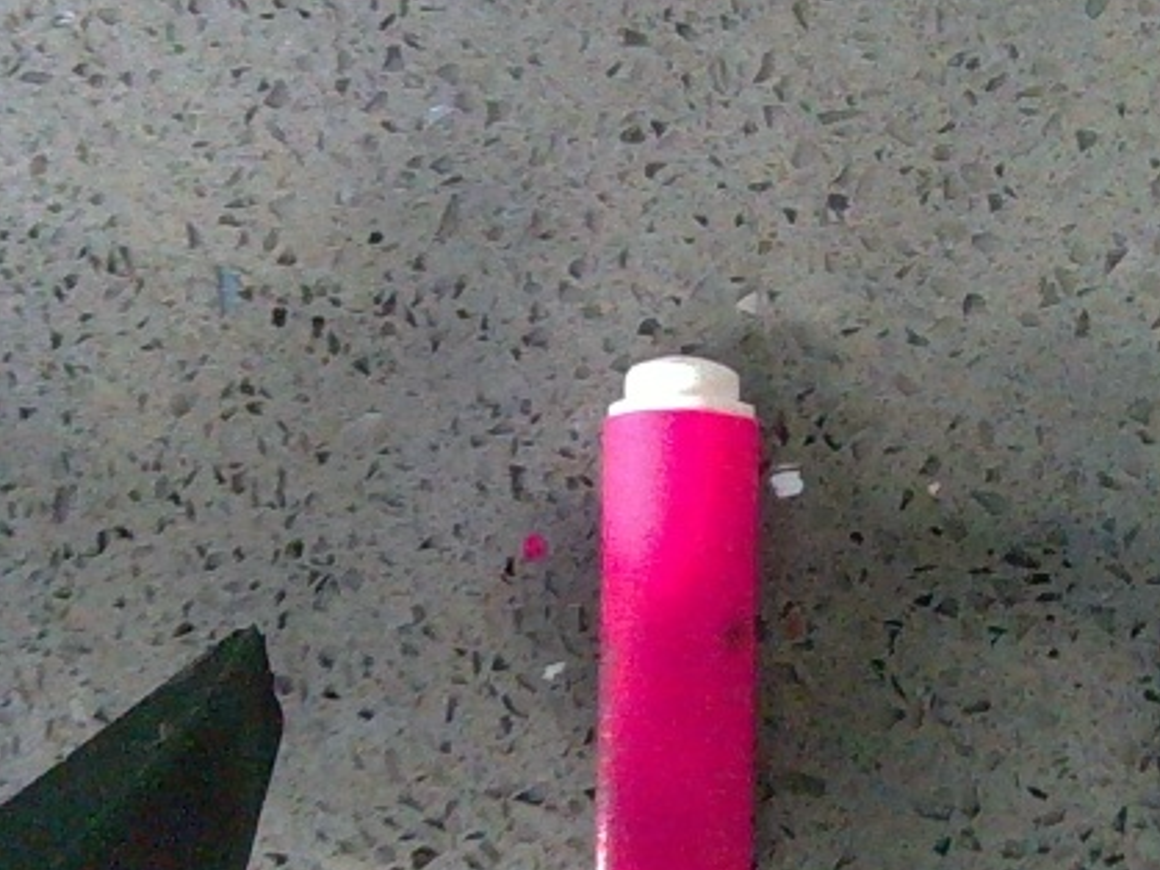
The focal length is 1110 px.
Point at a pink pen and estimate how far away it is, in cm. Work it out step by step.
Location: (682, 433)
Endpoints: (603, 714), (755, 716)
Apparent size = √((755 − 603)² + (716 − 714)²) = 152 px
True size ≈ 1.4 cm
Depth = focal length × true size / apparent size = 1110 × 1.4 / 152 = 10.2 cm
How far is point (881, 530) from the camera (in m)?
0.113
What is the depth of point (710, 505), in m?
0.103
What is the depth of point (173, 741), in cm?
8.1
